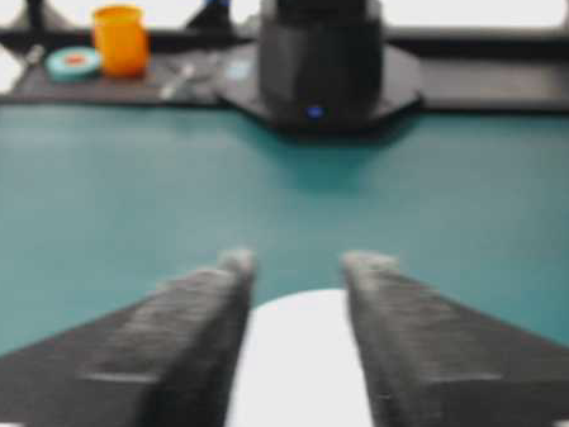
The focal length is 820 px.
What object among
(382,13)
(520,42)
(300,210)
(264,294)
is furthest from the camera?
(520,42)

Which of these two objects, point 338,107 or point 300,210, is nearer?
point 300,210

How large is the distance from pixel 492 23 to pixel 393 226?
48.9 centimetres

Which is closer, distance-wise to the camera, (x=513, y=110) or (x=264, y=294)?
(x=264, y=294)

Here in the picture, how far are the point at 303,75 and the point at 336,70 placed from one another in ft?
0.10

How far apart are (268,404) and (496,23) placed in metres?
0.73

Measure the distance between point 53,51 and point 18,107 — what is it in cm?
14.2

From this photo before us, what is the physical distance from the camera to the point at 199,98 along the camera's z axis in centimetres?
82.6

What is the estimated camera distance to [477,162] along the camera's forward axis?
74.2 cm

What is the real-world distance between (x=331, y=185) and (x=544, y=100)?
26.6cm

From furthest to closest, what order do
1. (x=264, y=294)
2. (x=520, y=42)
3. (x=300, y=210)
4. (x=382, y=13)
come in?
(x=520, y=42) > (x=382, y=13) > (x=300, y=210) > (x=264, y=294)

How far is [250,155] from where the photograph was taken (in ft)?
2.47

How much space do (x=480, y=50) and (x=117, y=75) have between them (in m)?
0.41

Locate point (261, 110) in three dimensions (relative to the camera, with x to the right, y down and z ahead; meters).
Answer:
(-0.021, -0.095, 0.771)

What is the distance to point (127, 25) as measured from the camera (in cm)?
85.7

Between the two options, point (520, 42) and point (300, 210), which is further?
point (520, 42)

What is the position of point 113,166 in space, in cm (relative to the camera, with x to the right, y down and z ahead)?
(-15.0, -4.1, 73.3)

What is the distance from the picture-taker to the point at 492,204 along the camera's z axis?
682 millimetres

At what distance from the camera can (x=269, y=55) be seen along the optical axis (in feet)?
2.54

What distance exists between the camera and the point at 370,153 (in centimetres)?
75.4

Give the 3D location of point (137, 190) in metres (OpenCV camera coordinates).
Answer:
(-0.124, -0.019, 0.700)

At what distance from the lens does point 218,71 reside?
0.86 meters

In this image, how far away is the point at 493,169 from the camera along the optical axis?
0.73 meters
